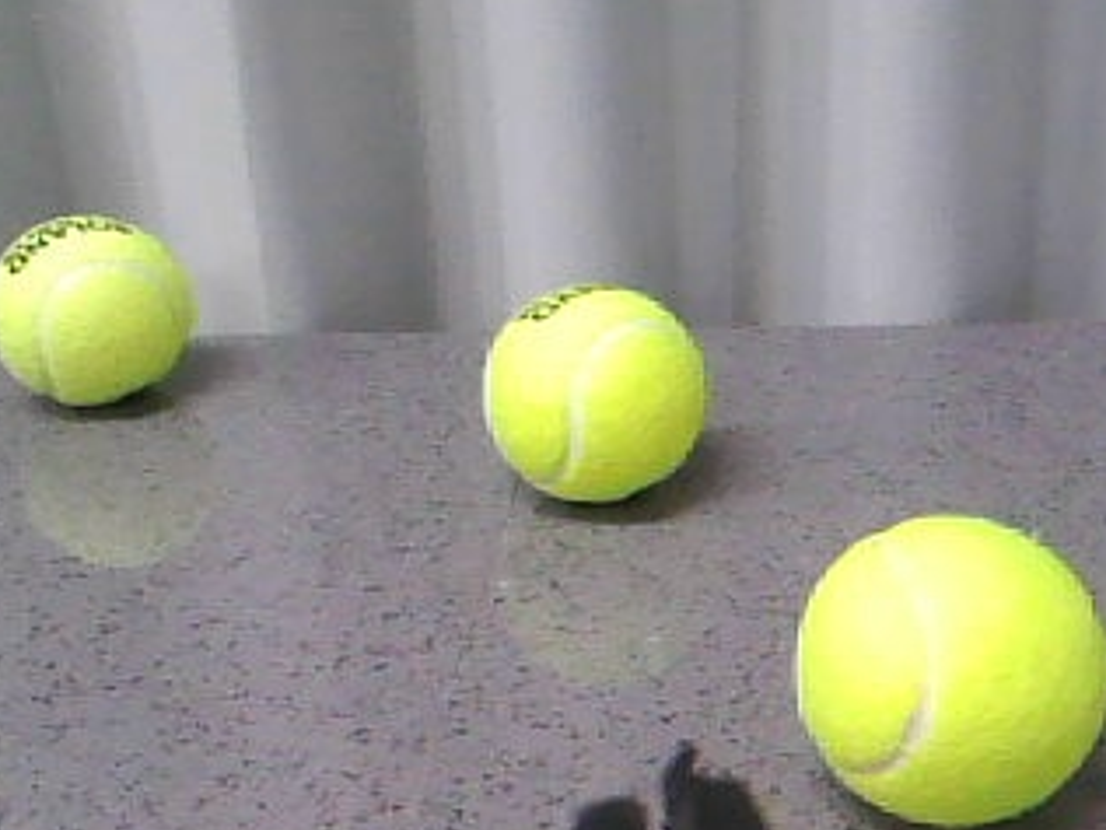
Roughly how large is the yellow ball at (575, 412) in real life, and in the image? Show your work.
Real size ≈ 6.7 cm
Edges: (517, 471), (673, 315)
Size in the image = √((673 − 517)² + (471 − 315)²) = 221 px
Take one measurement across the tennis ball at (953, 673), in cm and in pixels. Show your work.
Real size ≈ 6.5 cm
Edges: (953, 516), (953, 824)
Size in the image = 824 − 516 = 308 px
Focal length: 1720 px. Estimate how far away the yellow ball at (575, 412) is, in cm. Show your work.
Distance from the camera = focal length × real size / size in the image = 1720 × 6.7 / 221 = 52.1 cm
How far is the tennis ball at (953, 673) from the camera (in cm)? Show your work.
Distance from the camera = focal length × real size / size in the image = 1720 × 6.5 / 308 = 36.3 cm
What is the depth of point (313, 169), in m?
0.669
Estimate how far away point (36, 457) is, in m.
0.593
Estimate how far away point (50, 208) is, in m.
0.697
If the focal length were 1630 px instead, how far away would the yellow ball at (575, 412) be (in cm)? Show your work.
Distance from the camera = focal length × real size / size in the image = 1630 × 6.7 / 221 = 49.4 cm
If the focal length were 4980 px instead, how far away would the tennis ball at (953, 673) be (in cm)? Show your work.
Distance from the camera = focal length × real size / size in the image = 4980 × 6.5 / 308 = 105.1 cm
